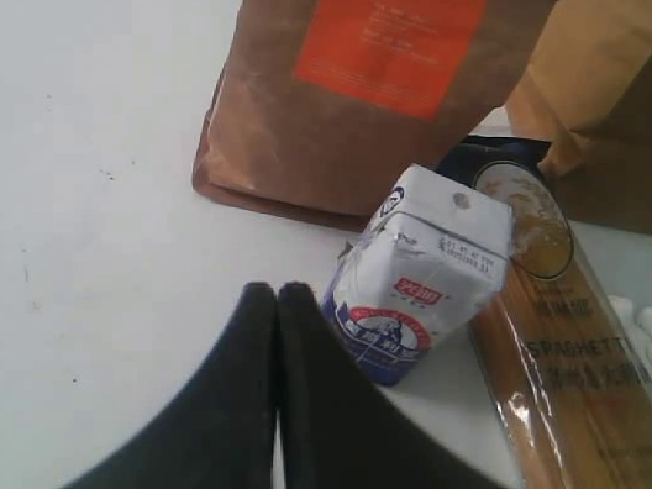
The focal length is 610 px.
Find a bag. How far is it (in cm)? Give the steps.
Location: (392, 16)
Edges: (237, 27), (500, 104)
Size in pixels = √((500 - 237)² + (104 - 27)²) = 274 px
Actual size ≈ 12.0 cm
Depth = focal length · actual size / size in pixels = 610 · 12.0 / 274 = 26.7 cm
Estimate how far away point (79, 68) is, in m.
0.367
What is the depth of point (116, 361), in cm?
26.0
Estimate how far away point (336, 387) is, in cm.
8.0
